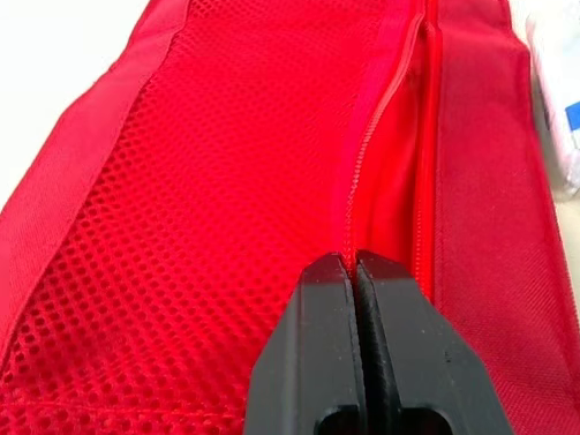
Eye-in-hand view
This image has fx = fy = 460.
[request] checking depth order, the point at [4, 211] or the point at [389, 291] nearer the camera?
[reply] The point at [389, 291]
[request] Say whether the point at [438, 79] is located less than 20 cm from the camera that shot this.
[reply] Yes
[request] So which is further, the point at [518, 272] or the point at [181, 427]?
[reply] The point at [518, 272]
